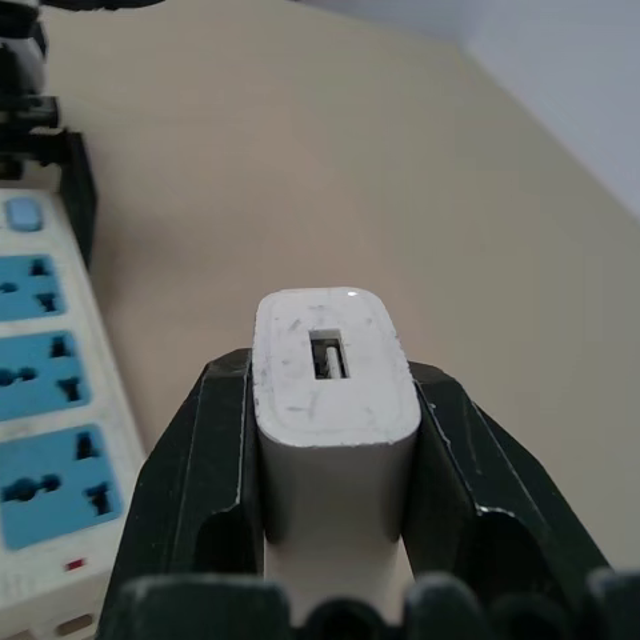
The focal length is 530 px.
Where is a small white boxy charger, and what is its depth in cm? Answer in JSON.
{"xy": [335, 396], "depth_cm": 7.1}
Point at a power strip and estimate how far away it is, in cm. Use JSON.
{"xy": [42, 454], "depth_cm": 16.7}
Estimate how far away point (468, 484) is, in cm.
6.1
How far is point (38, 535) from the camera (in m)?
0.151
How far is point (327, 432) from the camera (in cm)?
6.7
